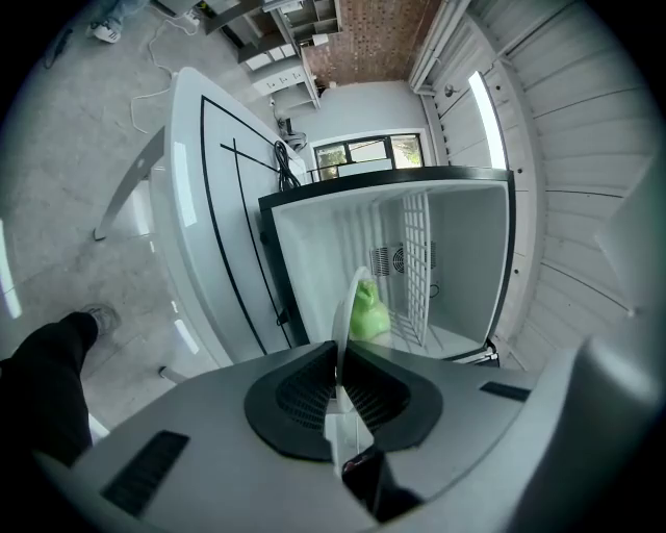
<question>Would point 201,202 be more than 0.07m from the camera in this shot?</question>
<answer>yep</answer>
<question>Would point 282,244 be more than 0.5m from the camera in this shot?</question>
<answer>nope</answer>
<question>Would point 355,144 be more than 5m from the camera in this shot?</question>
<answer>nope</answer>
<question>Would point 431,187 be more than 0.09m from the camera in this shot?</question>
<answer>yep</answer>
